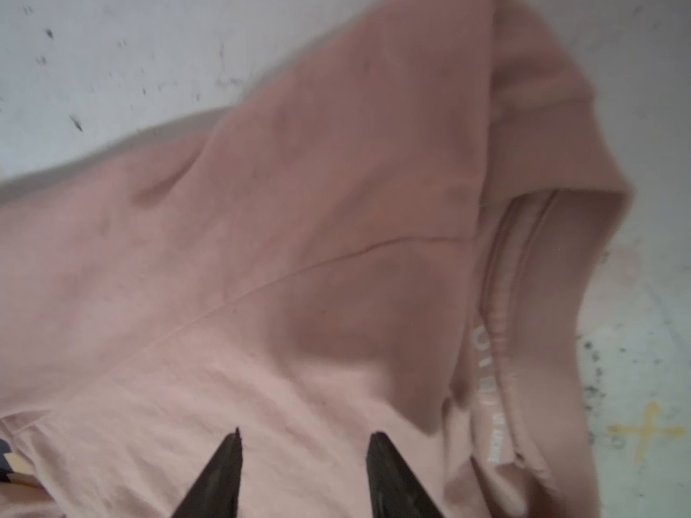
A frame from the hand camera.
**Work out how far pixel column 20, row 129 is from the camera's viewpoint. Answer in mm. Number only.**
115

**Work out how far pixel column 97, row 205 is from the camera's viewpoint. Answer in mm. Number only.**
117

**Work out how far pixel column 401, row 487 is from the camera's viewpoint. Answer in mm. Number only.**
69

**Work out how far pixel column 586, row 462 is from the camera's viewpoint. Answer in mm. Number only.**
134

